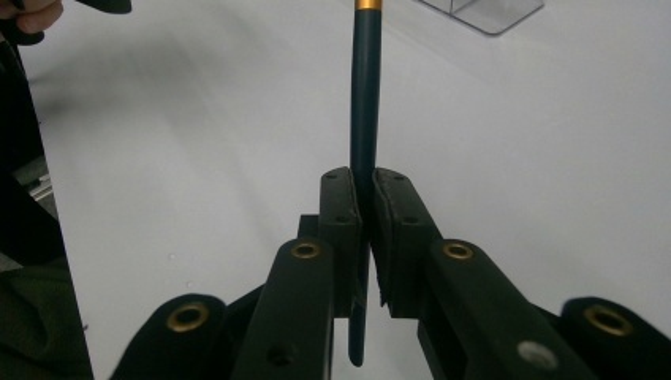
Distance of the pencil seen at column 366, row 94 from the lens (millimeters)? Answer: 81
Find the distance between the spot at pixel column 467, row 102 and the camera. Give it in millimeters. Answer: 221
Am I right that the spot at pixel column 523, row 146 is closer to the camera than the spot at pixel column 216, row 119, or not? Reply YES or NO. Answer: YES
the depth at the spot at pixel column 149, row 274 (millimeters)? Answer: 189
